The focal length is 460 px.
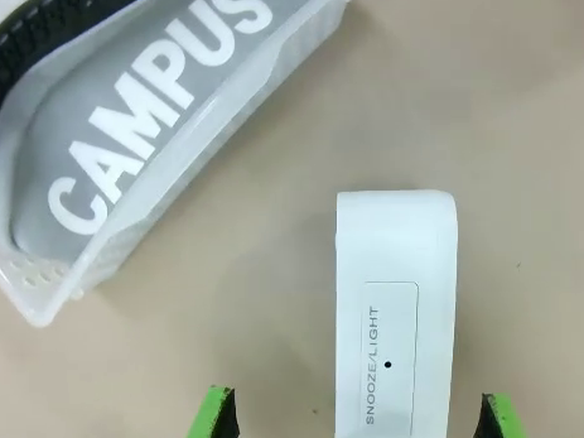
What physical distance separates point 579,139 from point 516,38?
7.1 cm

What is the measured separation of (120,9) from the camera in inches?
6.46

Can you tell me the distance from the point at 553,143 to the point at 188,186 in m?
0.211

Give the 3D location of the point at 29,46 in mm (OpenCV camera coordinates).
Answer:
(-105, -70, 153)

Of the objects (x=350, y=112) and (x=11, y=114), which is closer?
(x=11, y=114)

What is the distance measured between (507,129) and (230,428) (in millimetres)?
212

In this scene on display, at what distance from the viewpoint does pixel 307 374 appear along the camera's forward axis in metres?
0.244

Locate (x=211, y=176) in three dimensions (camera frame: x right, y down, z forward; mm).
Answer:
(-45, -24, 250)

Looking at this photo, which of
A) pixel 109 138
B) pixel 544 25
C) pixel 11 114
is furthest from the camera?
pixel 544 25

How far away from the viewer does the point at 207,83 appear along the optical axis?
0.733ft

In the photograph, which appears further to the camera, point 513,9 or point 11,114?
point 513,9

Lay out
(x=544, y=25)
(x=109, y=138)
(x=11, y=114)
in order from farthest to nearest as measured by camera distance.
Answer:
(x=544, y=25) > (x=109, y=138) > (x=11, y=114)

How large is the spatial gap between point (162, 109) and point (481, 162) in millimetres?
171

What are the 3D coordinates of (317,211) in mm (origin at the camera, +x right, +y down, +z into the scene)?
(13, -4, 244)

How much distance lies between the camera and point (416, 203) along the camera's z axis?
0.565ft

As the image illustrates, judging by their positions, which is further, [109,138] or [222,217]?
[222,217]

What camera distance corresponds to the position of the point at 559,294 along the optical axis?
232 millimetres

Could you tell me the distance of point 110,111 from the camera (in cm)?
20.5

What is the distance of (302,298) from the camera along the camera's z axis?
9.62 inches

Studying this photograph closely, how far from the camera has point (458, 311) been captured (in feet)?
0.778

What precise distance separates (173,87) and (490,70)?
17.4 cm

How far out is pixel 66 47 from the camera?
0.165 meters

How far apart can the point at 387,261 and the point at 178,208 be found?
131mm
